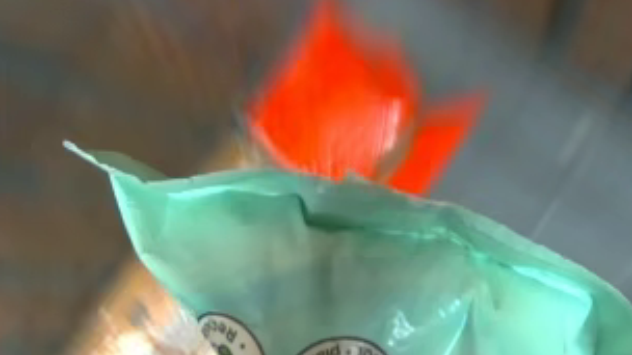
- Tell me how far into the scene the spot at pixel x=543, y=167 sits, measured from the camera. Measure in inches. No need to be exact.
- The depth at the spot at pixel x=543, y=167 is 11 inches.
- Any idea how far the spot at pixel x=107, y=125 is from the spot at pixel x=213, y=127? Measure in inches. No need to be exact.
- The distance separating the spot at pixel x=107, y=125 and the spot at pixel x=213, y=127 is roughly 2 inches.
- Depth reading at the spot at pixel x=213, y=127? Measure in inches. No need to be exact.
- Relative to the camera, the spot at pixel x=213, y=127 sits at a depth of 11 inches.
